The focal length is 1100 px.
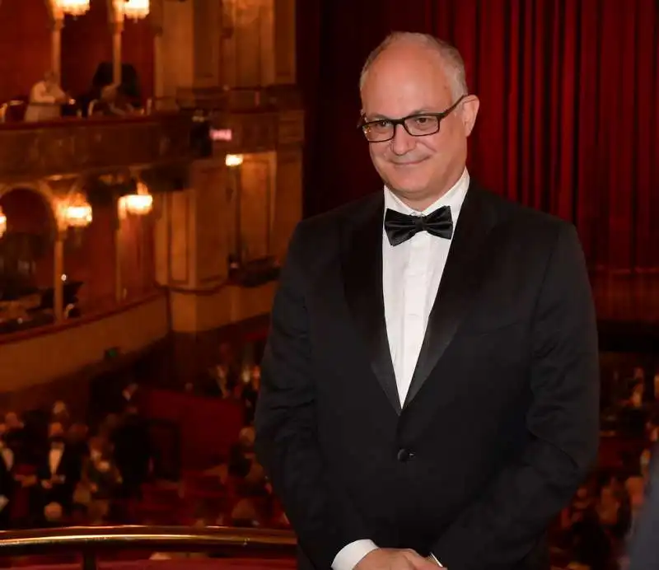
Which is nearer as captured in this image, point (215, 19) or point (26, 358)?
point (26, 358)

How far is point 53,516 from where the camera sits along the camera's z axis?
6473 millimetres

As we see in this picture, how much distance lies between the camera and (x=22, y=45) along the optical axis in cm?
1134

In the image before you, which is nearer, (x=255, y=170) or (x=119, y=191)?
(x=119, y=191)

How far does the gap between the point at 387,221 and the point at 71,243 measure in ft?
32.4

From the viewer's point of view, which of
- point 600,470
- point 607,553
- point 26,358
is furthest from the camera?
point 26,358

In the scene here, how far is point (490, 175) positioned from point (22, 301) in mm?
6114

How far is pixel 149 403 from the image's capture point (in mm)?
9039

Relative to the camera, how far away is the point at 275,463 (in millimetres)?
1869

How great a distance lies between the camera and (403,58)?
1751 mm

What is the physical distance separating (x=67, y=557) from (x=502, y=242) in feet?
14.1

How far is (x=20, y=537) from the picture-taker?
7.02 feet

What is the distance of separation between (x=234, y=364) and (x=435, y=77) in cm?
898

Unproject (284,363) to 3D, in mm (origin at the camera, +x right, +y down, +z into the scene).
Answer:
(-78, 136, 1908)

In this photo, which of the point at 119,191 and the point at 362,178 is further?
the point at 362,178

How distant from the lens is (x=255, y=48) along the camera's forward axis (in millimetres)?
12641

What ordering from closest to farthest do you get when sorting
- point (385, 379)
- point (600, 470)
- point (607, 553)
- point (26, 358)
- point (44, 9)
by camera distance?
point (385, 379), point (607, 553), point (600, 470), point (26, 358), point (44, 9)

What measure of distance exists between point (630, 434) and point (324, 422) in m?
6.25

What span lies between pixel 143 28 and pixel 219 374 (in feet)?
14.1

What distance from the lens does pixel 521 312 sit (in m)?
1.78

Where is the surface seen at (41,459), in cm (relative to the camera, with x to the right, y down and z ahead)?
(-195, 118, 747)

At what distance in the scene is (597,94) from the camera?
43.8 feet

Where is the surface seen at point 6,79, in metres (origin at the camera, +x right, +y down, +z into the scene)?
(-3.30, -2.10, 11.24)
